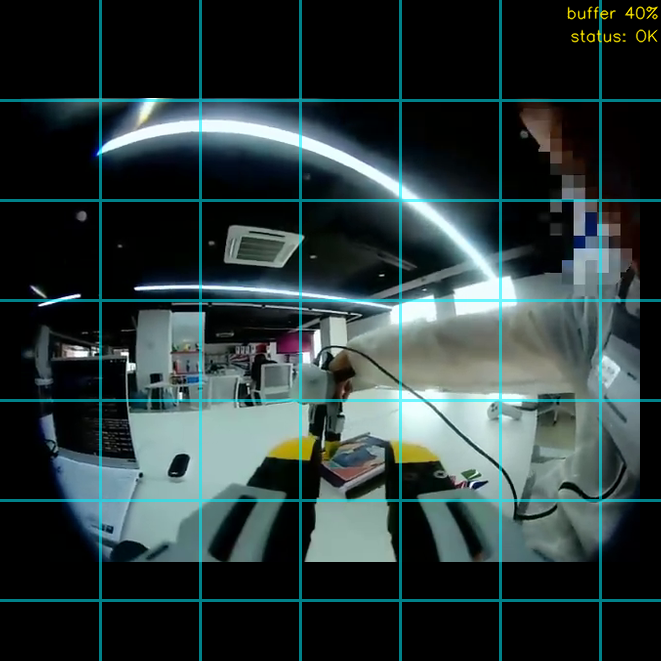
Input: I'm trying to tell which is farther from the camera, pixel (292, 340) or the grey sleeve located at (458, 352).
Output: Pixel (292, 340)
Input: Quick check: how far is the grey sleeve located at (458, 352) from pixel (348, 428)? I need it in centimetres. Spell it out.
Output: Fifty-one centimetres
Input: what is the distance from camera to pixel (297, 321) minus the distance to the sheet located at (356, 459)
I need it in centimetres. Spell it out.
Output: Five hundred twenty-five centimetres
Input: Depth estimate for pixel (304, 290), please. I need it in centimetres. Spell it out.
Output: Four hundred twenty-three centimetres
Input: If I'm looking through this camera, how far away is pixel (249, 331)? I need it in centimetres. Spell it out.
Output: Five hundred forty-six centimetres
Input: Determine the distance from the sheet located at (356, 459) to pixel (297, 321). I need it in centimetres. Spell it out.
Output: Five hundred thirty-six centimetres
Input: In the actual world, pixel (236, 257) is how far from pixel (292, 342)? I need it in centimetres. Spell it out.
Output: One hundred seventy centimetres
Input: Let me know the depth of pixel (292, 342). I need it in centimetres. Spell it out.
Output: Three hundred forty-nine centimetres
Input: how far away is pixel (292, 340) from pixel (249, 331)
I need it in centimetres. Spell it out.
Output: Two hundred fifty-four centimetres
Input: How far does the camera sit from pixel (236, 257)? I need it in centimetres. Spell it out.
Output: Two hundred fifty-two centimetres
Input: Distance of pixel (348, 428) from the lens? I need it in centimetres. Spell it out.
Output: Sixty-two centimetres
